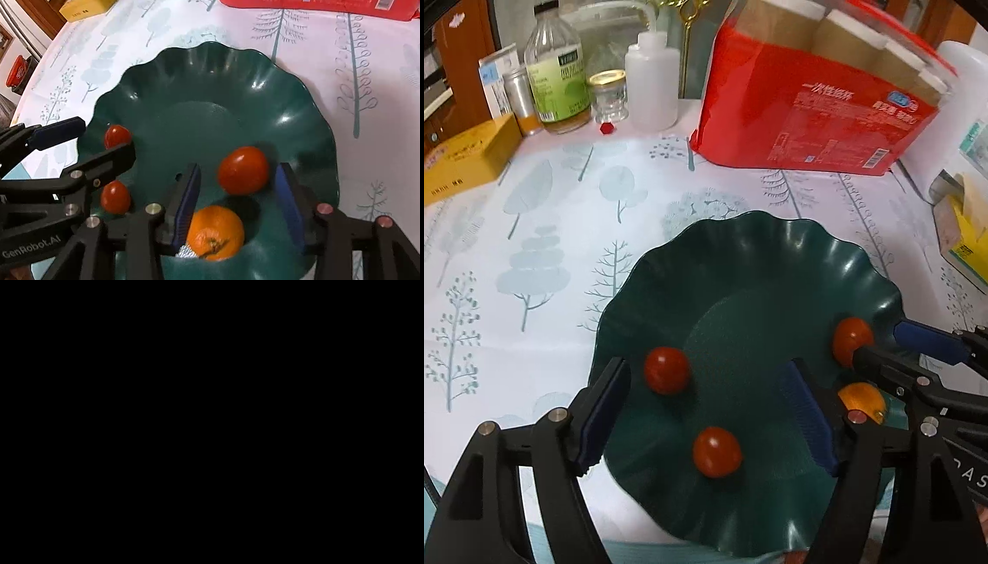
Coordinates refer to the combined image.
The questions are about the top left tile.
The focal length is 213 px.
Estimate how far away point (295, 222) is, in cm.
8.0
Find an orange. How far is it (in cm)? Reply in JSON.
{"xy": [215, 232], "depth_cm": 11.4}
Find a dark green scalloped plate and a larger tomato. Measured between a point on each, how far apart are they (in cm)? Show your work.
Dark green scalloped plate: at (202, 68), depth ≈ 19.4 cm
Larger tomato: at (243, 169), depth ≈ 13.6 cm
Offset across the image ≈ 8.7 cm
Depth offset = 19.4 - 13.6 = 5.8 cm
Distance = √(offset across the image² + depth offset²) = √(8.7² + 5.8²) = 10.5 cm
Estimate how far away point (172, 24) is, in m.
0.26
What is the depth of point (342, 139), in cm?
16.2
